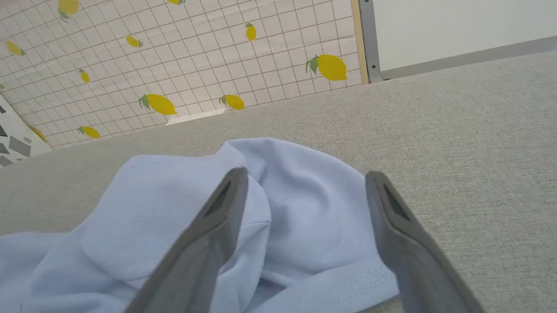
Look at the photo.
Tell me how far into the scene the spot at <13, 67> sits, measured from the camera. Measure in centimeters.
Looks like 101.4 cm.
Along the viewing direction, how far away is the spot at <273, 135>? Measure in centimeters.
Maybe 34.2 cm.
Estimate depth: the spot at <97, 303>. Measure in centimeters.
17.9 cm.
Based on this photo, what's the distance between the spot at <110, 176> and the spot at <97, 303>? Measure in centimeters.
Approximately 22.7 cm.
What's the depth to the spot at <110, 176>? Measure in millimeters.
I'd say 374 mm.
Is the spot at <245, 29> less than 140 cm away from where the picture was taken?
yes
